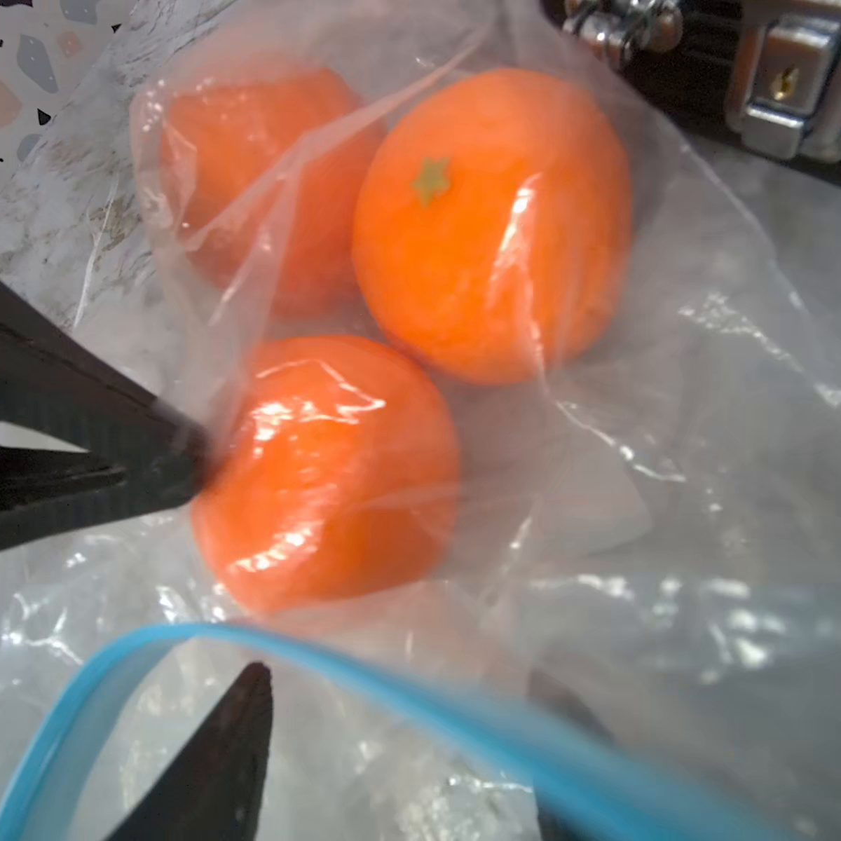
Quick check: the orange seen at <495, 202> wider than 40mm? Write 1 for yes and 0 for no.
1
